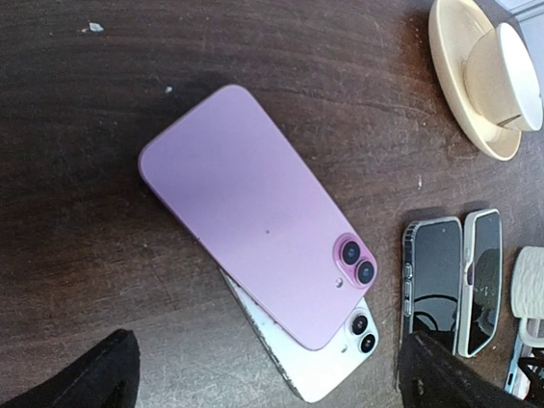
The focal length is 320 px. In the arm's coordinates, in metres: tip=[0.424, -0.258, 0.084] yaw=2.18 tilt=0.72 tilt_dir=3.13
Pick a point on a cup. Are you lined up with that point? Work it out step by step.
Cup: at (501, 78)
Where the gripper would land if it went straight down: (205, 307)
Gap right in the picture: about 0.239 m
Gap up in the picture: about 0.172 m
Picture right, in the arm's axes = (cos(yaw), sin(yaw)) = (cos(2.18), sin(2.18)) = (-0.572, 0.820)
Picture up, in the arm's axes = (-sin(yaw), cos(yaw)) = (-0.820, -0.572)
Move = gap right * picture right + gap up * picture up = 0.239 * (-0.572, 0.820) + 0.172 * (-0.820, -0.572) = (-0.278, 0.098) m
Target = tip + move = (0.424, -0.258) + (-0.278, 0.098) = (0.146, -0.160) m
Distance to move = sqrt((-0.278)^2 + 0.098^2) = 0.295 m
Lined up (within 0.02 m)? 0.295 >= 0.02, so no
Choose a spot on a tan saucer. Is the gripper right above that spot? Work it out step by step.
Tan saucer: at (457, 22)
Where the gripper would land if it went straight down: (205, 307)
Gap right in the picture: about 0.265 m
Gap up in the picture: about 0.268 m
Picture right, in the arm's axes = (cos(yaw), sin(yaw)) = (cos(2.18), sin(2.18)) = (-0.572, 0.820)
Picture up, in the arm's axes = (-sin(yaw), cos(yaw)) = (-0.820, -0.572)
Move = gap right * picture right + gap up * picture up = 0.265 * (-0.572, 0.820) + 0.268 * (-0.820, -0.572) = (-0.371, 0.064) m
Target = tip + move = (0.424, -0.258) + (-0.371, 0.064) = (0.053, -0.194) m
Distance to move = sqrt((-0.371)^2 + 0.064^2) = 0.376 m
Lined up (within 0.02 m)? 0.376 >= 0.02, so no
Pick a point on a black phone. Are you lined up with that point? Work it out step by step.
Black phone: at (432, 242)
Where the gripper would land if it went straight down: (205, 307)
Gap right in the picture: about 0.176 m
Gap up in the picture: about 0.031 m
Picture right, in the arm's axes = (cos(yaw), sin(yaw)) = (cos(2.18), sin(2.18)) = (-0.572, 0.820)
Picture up, in the arm's axes = (-sin(yaw), cos(yaw)) = (-0.820, -0.572)
Move = gap right * picture right + gap up * picture up = 0.176 * (-0.572, 0.820) + 0.031 * (-0.820, -0.572) = (-0.126, 0.127) m
Target = tip + move = (0.424, -0.258) + (-0.126, 0.127) = (0.298, -0.131) m
Distance to move = sqrt((-0.126)^2 + 0.127^2) = 0.179 m
Lined up (within 0.02 m)? 0.179 >= 0.02, so no
